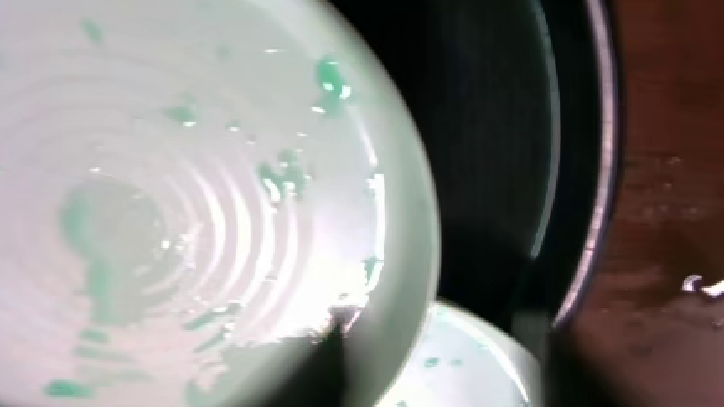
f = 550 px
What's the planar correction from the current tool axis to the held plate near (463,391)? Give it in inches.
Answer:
right: 0.5 in; down: 4.2 in
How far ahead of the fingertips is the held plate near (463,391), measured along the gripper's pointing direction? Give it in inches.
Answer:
3.4 in
